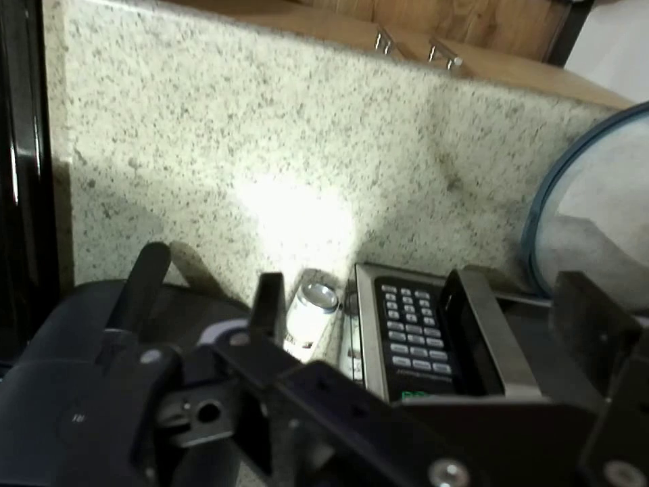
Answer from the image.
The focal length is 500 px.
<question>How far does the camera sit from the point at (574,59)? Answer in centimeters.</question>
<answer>About 119 cm.</answer>
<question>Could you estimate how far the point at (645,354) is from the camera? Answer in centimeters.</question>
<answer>About 11 cm.</answer>
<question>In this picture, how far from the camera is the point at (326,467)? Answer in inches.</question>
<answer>About 3 in.</answer>
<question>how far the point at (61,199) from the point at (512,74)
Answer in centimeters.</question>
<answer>About 76 cm.</answer>
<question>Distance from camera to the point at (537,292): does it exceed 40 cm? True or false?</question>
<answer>True.</answer>
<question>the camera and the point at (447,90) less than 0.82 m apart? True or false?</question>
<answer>True.</answer>
